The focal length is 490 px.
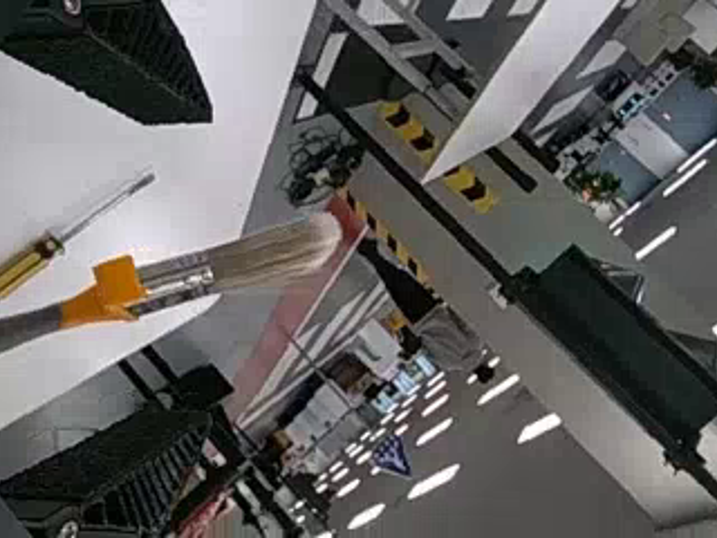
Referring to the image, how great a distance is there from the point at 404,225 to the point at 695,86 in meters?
12.48

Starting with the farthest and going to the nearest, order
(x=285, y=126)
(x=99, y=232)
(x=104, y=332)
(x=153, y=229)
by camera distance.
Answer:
(x=285, y=126)
(x=104, y=332)
(x=153, y=229)
(x=99, y=232)

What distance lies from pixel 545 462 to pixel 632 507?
158.5 centimetres

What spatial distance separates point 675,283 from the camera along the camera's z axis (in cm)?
561.7

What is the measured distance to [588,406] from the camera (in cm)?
256.3

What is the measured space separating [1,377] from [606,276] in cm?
161.6

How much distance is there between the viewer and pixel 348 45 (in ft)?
6.53

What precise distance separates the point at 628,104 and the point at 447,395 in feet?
24.15

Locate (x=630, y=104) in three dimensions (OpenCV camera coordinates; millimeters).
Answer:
(5706, -3460, 9713)

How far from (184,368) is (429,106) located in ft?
9.05

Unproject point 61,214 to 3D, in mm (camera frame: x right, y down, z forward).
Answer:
(-265, -49, 453)

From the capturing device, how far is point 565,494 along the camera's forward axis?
3.76 metres

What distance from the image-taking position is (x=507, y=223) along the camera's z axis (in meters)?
2.55

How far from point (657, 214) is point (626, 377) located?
33.744ft

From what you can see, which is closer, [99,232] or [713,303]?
[99,232]

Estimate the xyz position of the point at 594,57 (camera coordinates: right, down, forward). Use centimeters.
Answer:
(297.2, -266.8, 585.5)

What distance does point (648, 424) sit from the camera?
1518mm

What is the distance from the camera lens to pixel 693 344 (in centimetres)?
166.4

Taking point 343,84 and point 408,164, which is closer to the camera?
point 343,84

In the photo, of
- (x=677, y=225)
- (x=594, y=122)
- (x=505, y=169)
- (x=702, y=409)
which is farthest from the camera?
(x=594, y=122)

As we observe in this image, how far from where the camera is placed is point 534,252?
2.51 m

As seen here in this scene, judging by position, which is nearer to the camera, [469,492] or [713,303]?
[713,303]

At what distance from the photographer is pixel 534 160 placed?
2.78 m
